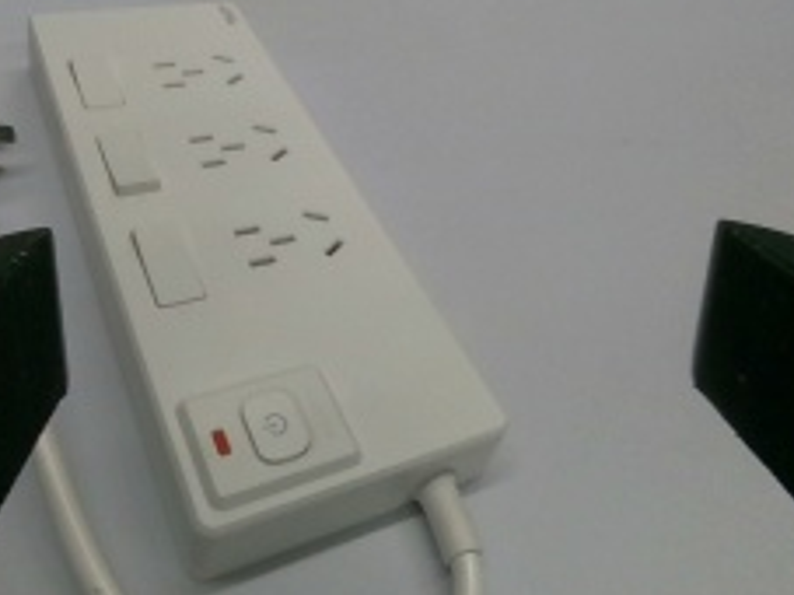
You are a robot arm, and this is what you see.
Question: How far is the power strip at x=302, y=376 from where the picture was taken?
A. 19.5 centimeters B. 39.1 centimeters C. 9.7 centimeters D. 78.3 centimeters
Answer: A

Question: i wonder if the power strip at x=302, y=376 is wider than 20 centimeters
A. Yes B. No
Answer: B

